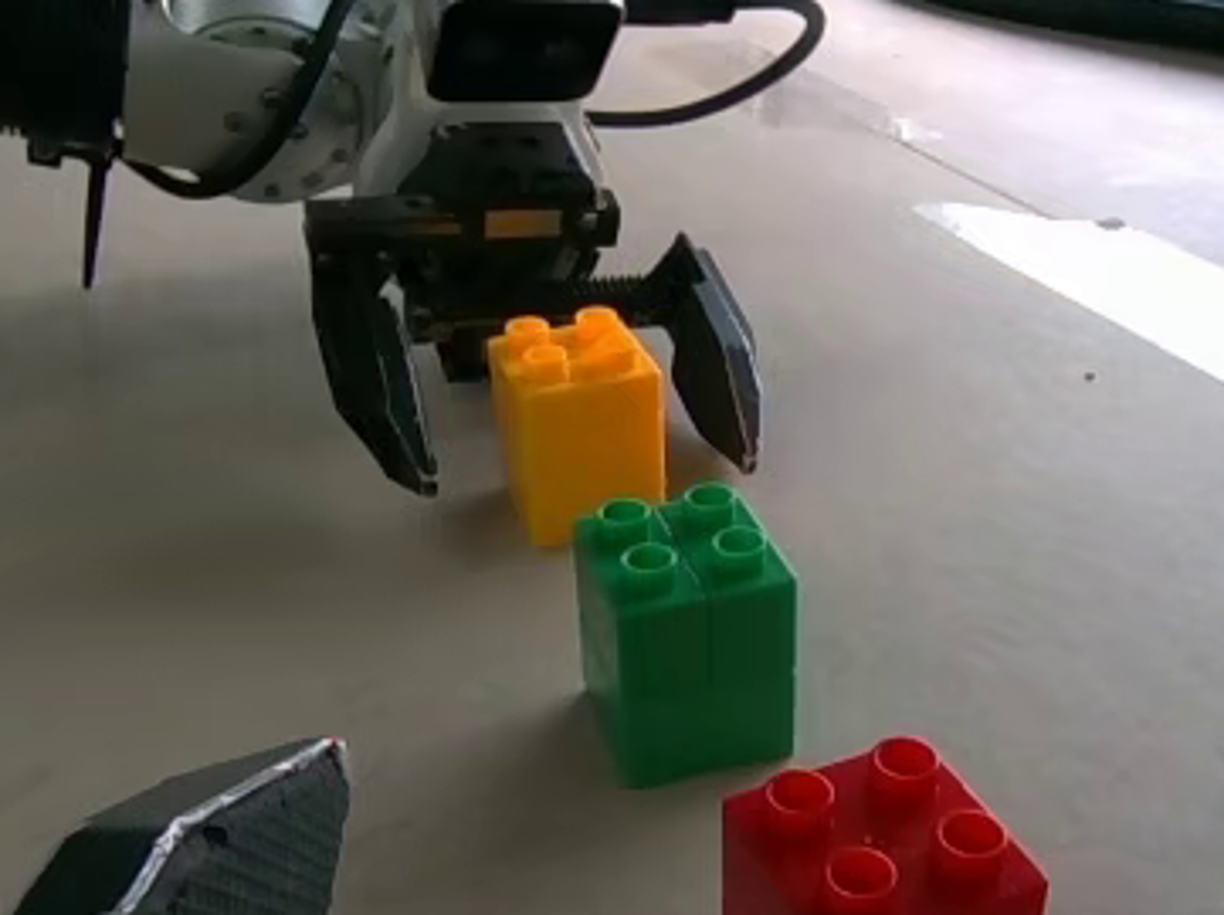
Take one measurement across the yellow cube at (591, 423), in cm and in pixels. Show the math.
Real size ≈ 3.4 cm
Edges: (504, 438), (664, 411)
Size in the image = √((664 - 504)² + (438 - 411)²) = 162 px
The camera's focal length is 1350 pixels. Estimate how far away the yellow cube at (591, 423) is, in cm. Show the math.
Depth = focal length × real size / size in the image = 1350 × 3.4 / 162 = 28.3 cm
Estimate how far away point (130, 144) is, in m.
0.363
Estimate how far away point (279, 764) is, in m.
0.091
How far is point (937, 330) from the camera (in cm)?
38.5
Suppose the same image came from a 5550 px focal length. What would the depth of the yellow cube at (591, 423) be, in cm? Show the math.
Depth = focal length × real size / size in the image = 5550 × 3.4 / 162 = 116.5 cm
